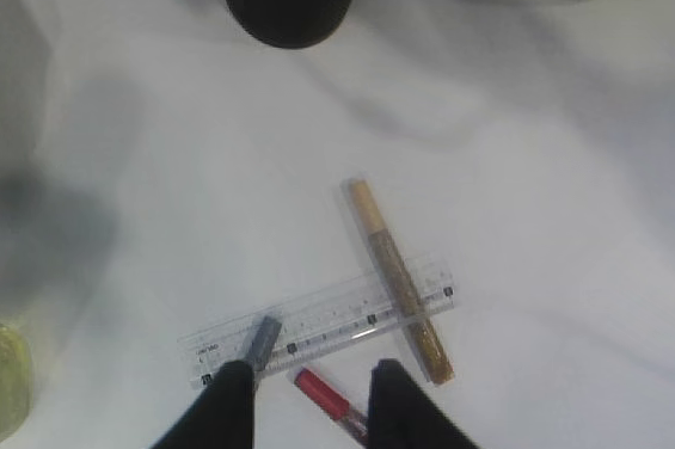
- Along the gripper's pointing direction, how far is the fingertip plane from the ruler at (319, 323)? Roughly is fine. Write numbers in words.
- Two hundred seven millimetres.
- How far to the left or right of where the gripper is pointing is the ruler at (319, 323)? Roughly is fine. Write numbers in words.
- Right: seven millimetres.
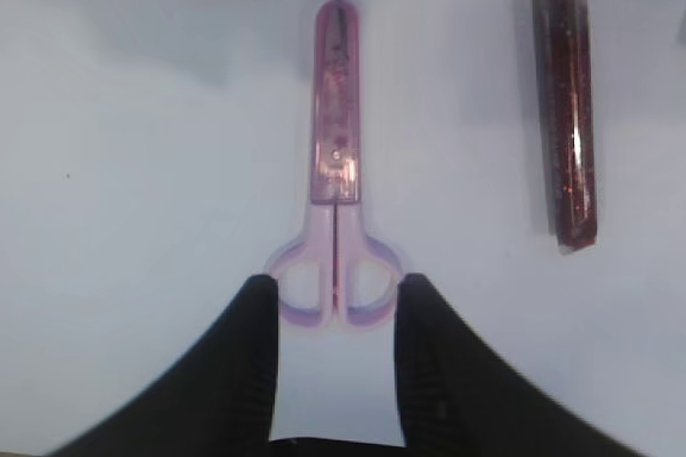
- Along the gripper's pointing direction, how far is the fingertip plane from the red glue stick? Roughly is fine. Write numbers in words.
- Eighty-eight millimetres.
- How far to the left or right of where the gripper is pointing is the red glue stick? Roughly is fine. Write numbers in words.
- Right: seventy-five millimetres.
